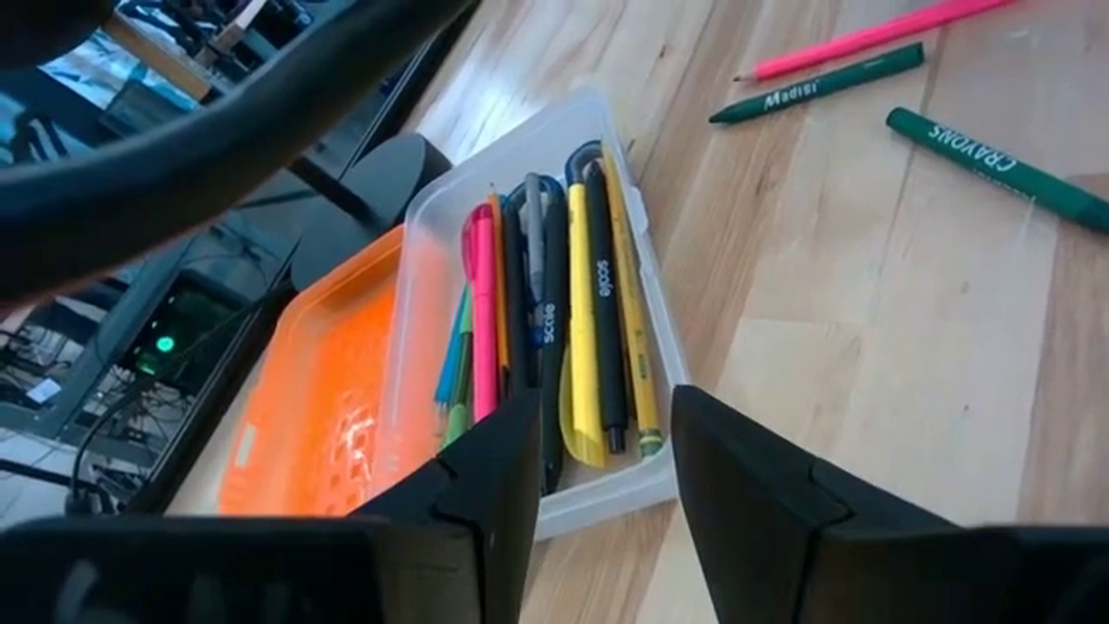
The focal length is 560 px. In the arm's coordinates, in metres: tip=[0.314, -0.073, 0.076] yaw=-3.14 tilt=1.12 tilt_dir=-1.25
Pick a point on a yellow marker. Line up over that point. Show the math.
Yellow marker: pixel (583, 326)
Where the gripper would land: (610, 415)
Error right in the picture: about -0.046 m
Error up in the picture: about 0.087 m
Picture right, in the arm's axes = (cos(yaw), sin(yaw)) = (cos(-3.14), sin(-3.14)) = (-1.000, -0.002)
Picture up, in the arm's axes = (-sin(yaw), cos(yaw)) = (0.002, -1.000)
Move = error right * picture right + error up * picture up = -0.046 * (-1.000, -0.002) + 0.087 * (0.002, -1.000) = (0.046, -0.087) m
Target = tip + move = (0.314, -0.073) + (0.046, -0.087) = (0.360, -0.160) m
Length of the move = sqrt(0.046^2 + (-0.087)^2) = 0.098 m
Already lined up (within 0.02 m)? 0.098 >= 0.02, so no
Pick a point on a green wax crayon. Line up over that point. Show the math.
Green wax crayon: pixel (903, 59)
Where the gripper would land: (610, 415)
Error right in the picture: about 0.101 m
Error up in the picture: about 0.165 m
Picture right, in the arm's axes = (cos(yaw), sin(yaw)) = (cos(-3.14), sin(-3.14)) = (-1.000, -0.002)
Picture up, in the arm's axes = (-sin(yaw), cos(yaw)) = (0.002, -1.000)
Move = error right * picture right + error up * picture up = 0.101 * (-1.000, -0.002) + 0.165 * (0.002, -1.000) = (-0.101, -0.165) m
Target = tip + move = (0.314, -0.073) + (-0.101, -0.165) = (0.213, -0.238) m
Length of the move = sqrt((-0.101)^2 + (-0.165)^2) = 0.193 m
Already lined up (within 0.02 m)? 0.193 >= 0.02, so no
